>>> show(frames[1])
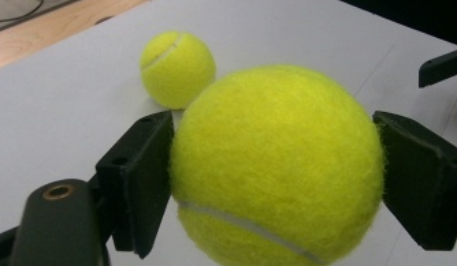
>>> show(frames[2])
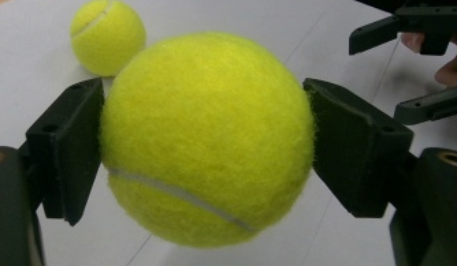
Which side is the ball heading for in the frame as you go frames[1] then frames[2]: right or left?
Left
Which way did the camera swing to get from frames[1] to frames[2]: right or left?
Right
